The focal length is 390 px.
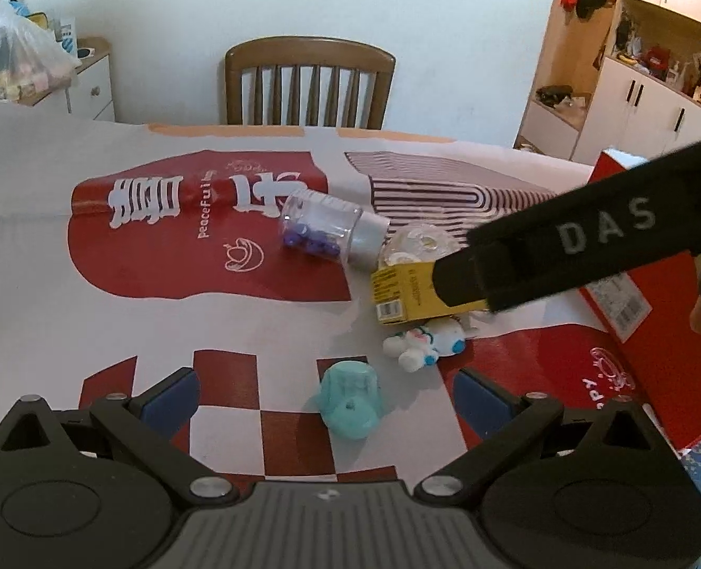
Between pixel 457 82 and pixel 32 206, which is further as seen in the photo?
pixel 457 82

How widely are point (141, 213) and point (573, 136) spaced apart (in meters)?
2.742

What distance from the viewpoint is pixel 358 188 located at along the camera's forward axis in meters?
0.322

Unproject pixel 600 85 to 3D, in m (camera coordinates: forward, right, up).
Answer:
(1.888, 1.600, 1.234)

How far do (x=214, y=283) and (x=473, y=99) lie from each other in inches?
45.50

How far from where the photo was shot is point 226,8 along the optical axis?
2.559 ft

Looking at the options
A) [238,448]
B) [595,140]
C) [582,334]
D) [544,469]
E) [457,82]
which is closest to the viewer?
[544,469]

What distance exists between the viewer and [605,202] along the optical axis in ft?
0.228

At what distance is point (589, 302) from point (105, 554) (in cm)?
33.3

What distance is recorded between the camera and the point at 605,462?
0.058m

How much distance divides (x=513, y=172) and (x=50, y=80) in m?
0.747

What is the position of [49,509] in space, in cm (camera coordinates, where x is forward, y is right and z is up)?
(4.2, -4.8, -3.7)

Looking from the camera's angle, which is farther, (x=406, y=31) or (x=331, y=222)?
(x=406, y=31)

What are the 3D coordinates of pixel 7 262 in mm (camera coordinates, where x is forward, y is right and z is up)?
(215, -259, 15)

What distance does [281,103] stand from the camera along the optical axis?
982 mm

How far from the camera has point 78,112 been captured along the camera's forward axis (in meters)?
0.628

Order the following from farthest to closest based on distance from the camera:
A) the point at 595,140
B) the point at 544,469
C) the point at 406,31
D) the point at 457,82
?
the point at 595,140, the point at 457,82, the point at 406,31, the point at 544,469

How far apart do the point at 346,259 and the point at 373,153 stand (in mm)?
198

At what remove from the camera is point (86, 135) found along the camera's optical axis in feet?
1.227

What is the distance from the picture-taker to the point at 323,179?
1.042ft

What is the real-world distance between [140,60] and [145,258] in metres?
0.905

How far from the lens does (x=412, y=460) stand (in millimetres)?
173

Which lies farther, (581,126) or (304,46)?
(581,126)
